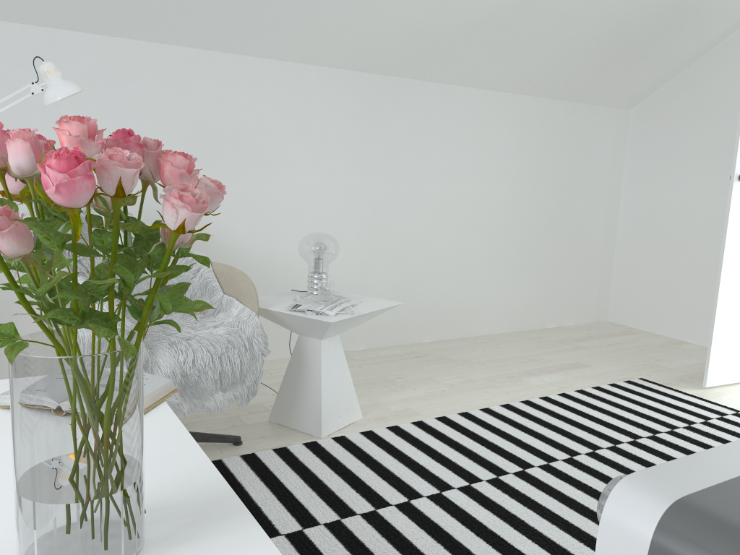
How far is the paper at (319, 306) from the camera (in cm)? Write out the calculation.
Edge pixels: (290, 304), (357, 304)
Real span ≈ 27.3 cm
Span in the image = 357 - 290 = 67 px
Focal length ≈ 640 px
Distance = focal length × real span / span in the image = 640 × 27.3 / 67 = 260.8 cm
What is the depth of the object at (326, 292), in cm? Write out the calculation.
Edge pixels: (326, 279), (325, 302)
Real span ≈ 9.3 cm
Span in the image = √((326 - 325)² + (302 - 279)²) = 23 px
Distance = focal length × real span / span in the image = 640 × 9.3 / 23 = 258.8 cm
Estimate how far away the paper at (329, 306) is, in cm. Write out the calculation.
Edge pixels: (288, 309), (355, 310)
Real span ≈ 27.3 cm
Span in the image = √((355 - 288)² + (310 - 309)²) = 67 px
Distance = focal length × real span / span in the image = 640 × 27.3 / 67 = 260.8 cm
